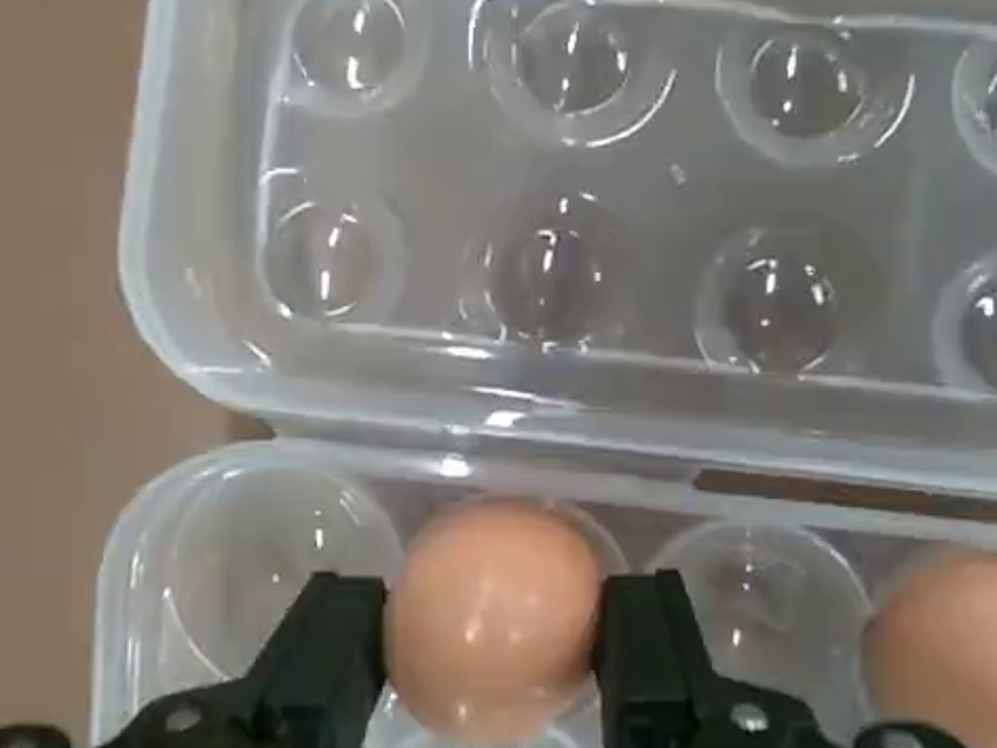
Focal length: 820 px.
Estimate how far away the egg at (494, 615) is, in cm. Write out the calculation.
Real size ~ 3.7 cm
Edges: (494, 501), (494, 742)
Apparent size = 742 - 501 = 241 px
Distance = focal length * real size / apparent size = 820 * 3.7 / 241 = 12.6 cm
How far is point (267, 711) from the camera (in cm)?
9.9
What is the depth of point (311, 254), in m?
0.169
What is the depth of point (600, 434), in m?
0.155
